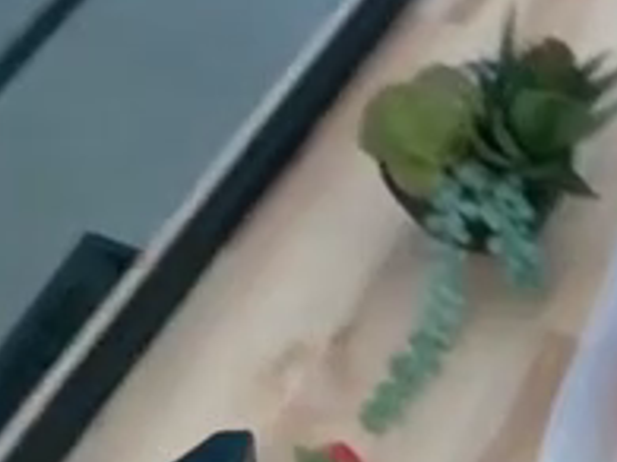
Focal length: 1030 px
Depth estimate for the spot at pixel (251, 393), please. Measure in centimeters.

54.2

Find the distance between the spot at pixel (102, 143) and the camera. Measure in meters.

1.914

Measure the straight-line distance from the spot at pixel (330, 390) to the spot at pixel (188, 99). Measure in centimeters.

144.8

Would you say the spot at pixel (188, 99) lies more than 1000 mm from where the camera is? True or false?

true

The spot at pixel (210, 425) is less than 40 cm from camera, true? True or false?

false

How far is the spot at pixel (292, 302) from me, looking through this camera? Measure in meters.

0.569

